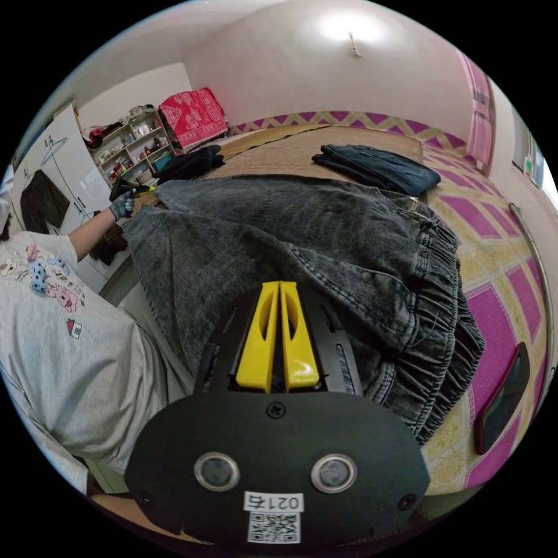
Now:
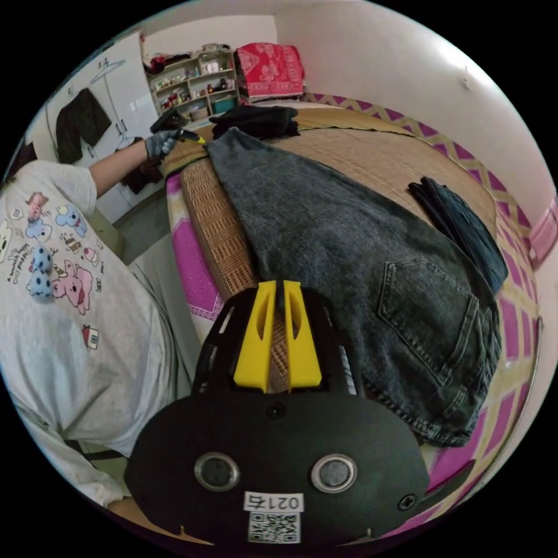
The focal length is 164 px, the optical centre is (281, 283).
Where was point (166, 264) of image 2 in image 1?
[143, 296]
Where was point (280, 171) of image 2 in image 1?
[209, 192]
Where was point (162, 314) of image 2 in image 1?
[144, 331]
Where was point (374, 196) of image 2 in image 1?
[277, 176]
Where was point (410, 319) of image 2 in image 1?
[314, 228]
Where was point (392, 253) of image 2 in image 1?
[293, 201]
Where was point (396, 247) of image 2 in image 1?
[297, 197]
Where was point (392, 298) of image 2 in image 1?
[294, 222]
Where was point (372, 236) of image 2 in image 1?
[276, 199]
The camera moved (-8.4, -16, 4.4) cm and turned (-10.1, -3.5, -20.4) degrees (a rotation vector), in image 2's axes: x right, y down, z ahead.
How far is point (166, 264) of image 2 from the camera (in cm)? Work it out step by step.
Match in image 1: (143, 296)
Lens distortion: too large to triangulate
Depth by eye ≈ 47.7 cm
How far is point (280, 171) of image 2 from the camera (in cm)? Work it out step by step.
Match in image 1: (209, 192)
Lens distortion: too large to triangulate
Depth by eye ≈ 40.6 cm
